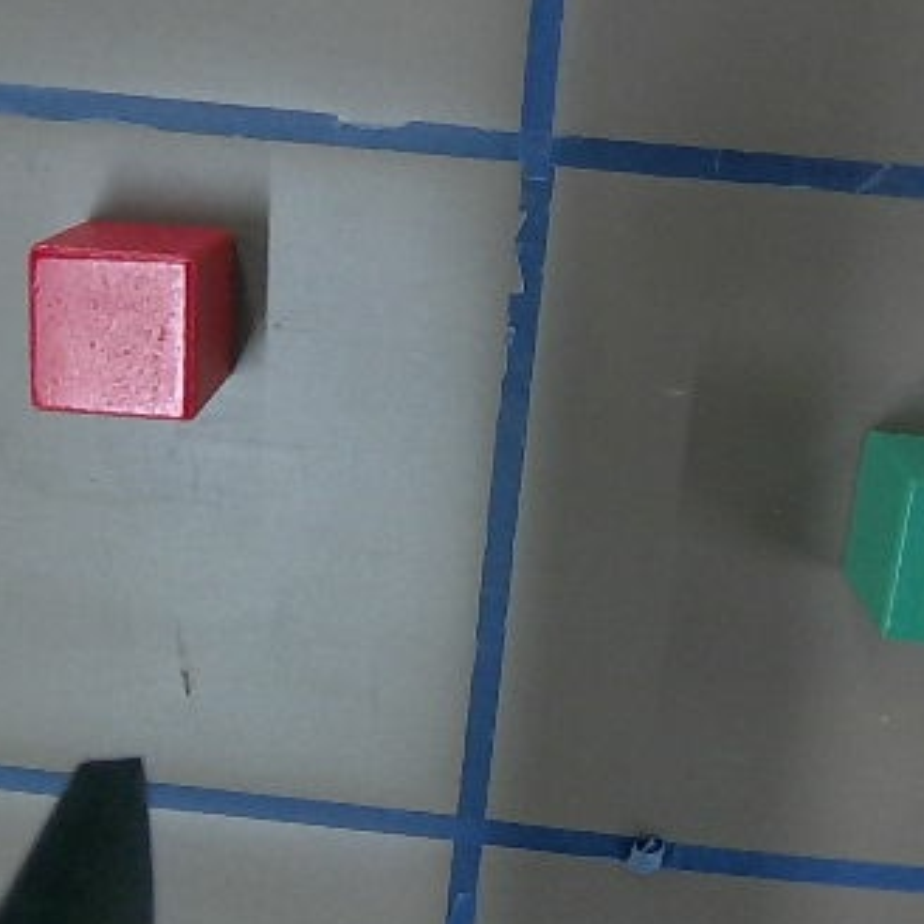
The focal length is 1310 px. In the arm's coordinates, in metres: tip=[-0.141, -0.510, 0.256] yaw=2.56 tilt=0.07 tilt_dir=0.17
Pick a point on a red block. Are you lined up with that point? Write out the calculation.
Red block: at (130, 300)
Spot straight below the gripper: (524, 357)
Error right in the image ≈ -0.110 m
Error up in the image ≈ 0.028 m
Image right, in the arm's axes = (cos(yaw), sin(yaw)) = (cos(2.56), sin(2.56)) = (-0.836, 0.549)
Image up, in the arm's axes = (-sin(yaw), cos(yaw)) = (-0.549, -0.836)
Move = error right × image right + error up × image up = -0.110 × (-0.836, 0.549) + 0.028 × (-0.549, -0.836) = (0.077, -0.084) m
Target = tip + move = (-0.141, -0.510) + (0.077, -0.084) = (-0.064, -0.594) m
Length of the move = √(0.077² + (-0.084)²) = 0.114 m
Lined up (within 0.02 m)? 0.114 ≥ 0.02, so no
